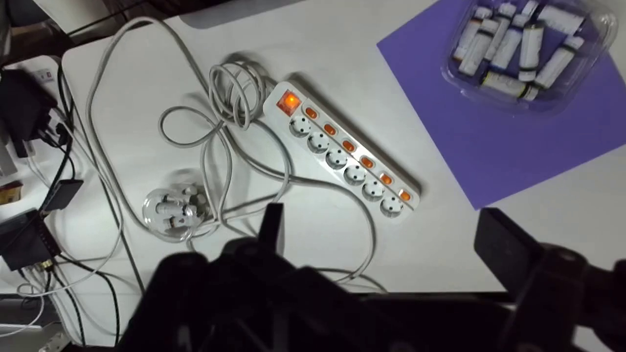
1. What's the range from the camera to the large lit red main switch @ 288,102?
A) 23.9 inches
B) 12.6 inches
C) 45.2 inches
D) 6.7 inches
A
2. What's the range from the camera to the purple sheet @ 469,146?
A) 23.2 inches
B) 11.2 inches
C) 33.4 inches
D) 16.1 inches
A
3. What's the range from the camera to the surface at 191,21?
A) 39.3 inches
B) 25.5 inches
B
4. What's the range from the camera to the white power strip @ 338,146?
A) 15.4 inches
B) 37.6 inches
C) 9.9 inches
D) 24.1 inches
D
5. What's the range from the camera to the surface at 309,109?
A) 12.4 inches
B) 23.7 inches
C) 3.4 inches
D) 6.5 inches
B
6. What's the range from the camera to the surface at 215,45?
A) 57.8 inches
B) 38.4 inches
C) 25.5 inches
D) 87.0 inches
C
